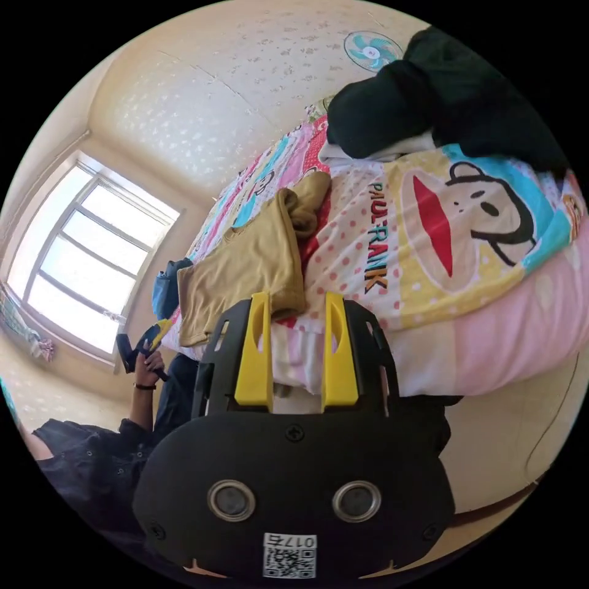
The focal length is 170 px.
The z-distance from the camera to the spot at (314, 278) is 220 mm.
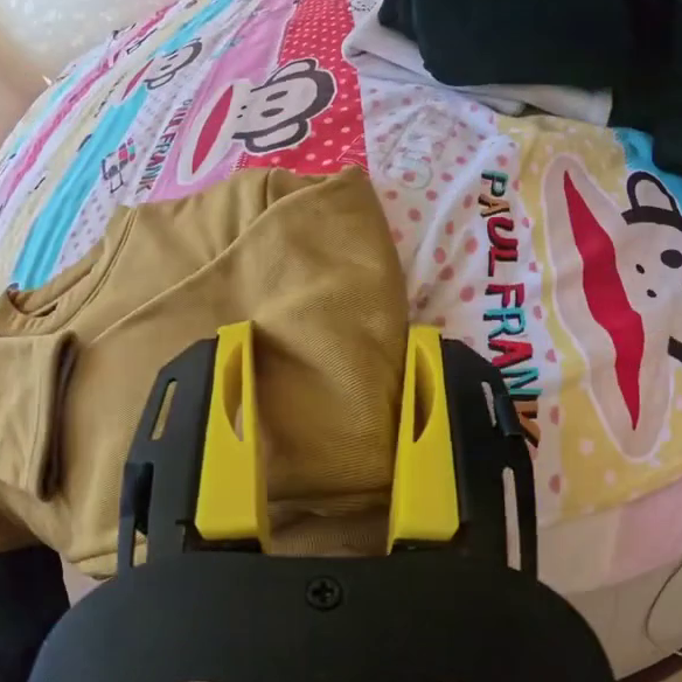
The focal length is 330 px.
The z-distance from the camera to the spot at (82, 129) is 425 mm.
